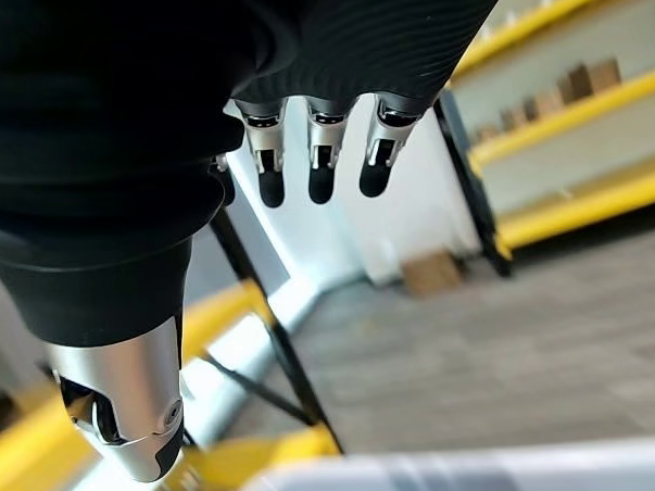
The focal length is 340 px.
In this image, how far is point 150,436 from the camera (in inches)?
2.96

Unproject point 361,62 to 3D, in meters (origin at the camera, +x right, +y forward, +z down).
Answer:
(0.007, 0.080, -0.041)

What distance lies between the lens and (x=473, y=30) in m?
0.08

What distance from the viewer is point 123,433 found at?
7.2cm

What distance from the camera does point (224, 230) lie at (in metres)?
0.69

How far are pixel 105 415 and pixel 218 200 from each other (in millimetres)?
53

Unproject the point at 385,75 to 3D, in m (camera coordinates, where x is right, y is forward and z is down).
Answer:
(0.014, 0.086, -0.041)

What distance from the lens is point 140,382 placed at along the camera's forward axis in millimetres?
68

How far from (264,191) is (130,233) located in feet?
0.47

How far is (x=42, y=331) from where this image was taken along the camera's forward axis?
0.189 feet

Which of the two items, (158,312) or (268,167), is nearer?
(158,312)

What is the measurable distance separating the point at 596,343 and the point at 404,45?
108.6 cm

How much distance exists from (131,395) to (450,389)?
99.7 cm

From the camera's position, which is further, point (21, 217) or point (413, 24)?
point (413, 24)

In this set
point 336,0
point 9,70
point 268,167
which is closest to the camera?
point 9,70

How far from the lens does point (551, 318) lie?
99.3 cm

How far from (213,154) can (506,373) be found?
3.407ft

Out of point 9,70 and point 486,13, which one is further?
point 486,13

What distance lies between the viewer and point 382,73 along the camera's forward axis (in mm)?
85

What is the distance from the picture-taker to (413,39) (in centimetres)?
7.5

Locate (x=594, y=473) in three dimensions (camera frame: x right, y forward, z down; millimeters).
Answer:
(143, 187, 122)

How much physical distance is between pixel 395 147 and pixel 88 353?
145 mm

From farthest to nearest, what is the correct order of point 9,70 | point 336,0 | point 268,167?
1. point 268,167
2. point 336,0
3. point 9,70
